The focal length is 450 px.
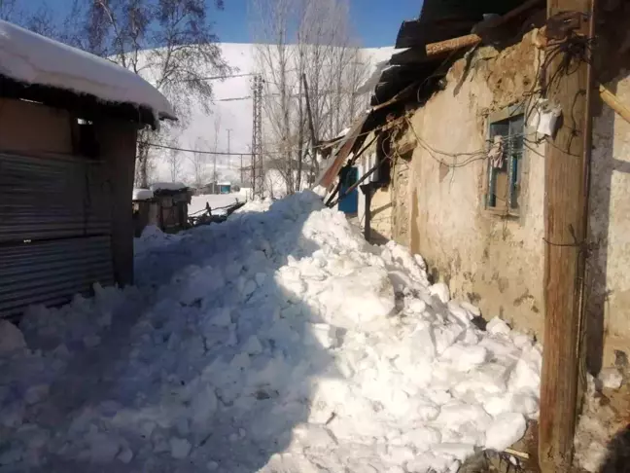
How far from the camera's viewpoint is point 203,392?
3.68m

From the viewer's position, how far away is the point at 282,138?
2320 centimetres

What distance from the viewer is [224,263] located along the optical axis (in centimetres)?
560

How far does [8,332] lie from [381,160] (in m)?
7.37

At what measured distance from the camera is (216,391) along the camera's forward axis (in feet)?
12.3

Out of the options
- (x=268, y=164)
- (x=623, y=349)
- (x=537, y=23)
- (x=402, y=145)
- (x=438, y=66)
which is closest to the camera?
(x=623, y=349)

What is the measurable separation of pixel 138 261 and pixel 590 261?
5.46m

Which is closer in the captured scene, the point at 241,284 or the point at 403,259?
the point at 241,284

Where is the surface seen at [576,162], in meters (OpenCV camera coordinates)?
(1.69, -0.48, 2.90)

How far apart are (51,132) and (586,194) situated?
476 centimetres

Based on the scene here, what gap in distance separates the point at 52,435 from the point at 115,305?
1890 mm

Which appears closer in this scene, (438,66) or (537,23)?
(537,23)

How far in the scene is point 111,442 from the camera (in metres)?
3.13

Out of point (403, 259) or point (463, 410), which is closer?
point (463, 410)

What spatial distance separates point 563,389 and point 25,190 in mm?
4717

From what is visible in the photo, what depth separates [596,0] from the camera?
285cm

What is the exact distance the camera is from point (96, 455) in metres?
3.05

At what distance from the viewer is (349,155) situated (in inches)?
344

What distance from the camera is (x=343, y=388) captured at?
3672 mm

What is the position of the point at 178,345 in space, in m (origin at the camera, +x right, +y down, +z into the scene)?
(-1.32, 1.05, 4.34)

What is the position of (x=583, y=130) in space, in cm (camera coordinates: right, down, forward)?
(174, -68, 290)

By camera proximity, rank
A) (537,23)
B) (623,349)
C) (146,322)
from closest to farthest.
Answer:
(623,349), (537,23), (146,322)

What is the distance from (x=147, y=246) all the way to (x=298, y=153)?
1587 centimetres
